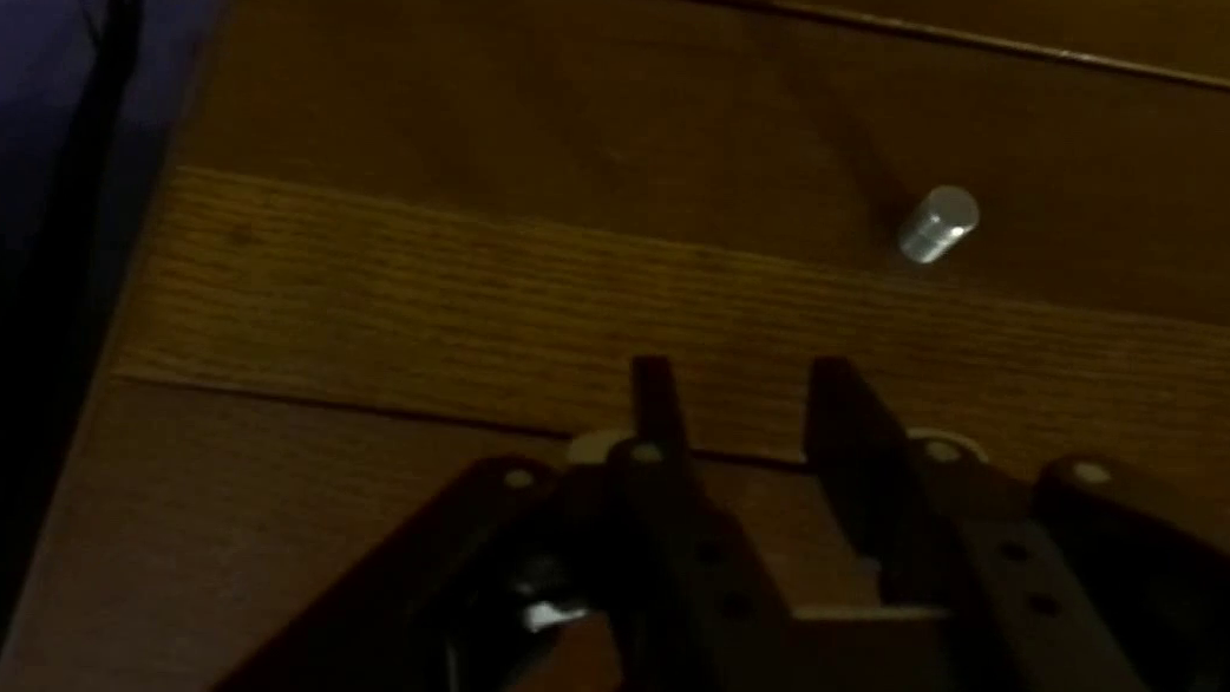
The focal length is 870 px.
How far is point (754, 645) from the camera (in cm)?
8.0
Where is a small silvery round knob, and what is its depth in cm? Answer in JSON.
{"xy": [942, 220], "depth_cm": 20.1}
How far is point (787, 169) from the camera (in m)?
0.22
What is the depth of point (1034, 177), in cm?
22.7
